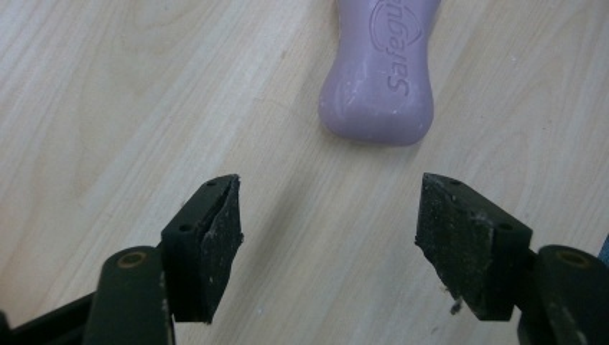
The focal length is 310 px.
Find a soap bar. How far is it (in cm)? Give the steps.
Pixel: (381, 71)
Edges: (331, 68), (428, 74)
Size in the image = √((428 - 331)² + (74 - 68)²) = 97 px
Actual size ≈ 4.1 cm
Depth = focal length × actual size / size in the image = 310 × 4.1 / 97 = 13.1 cm
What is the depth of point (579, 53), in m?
0.164
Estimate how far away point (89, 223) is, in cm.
14.8
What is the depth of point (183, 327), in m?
0.145
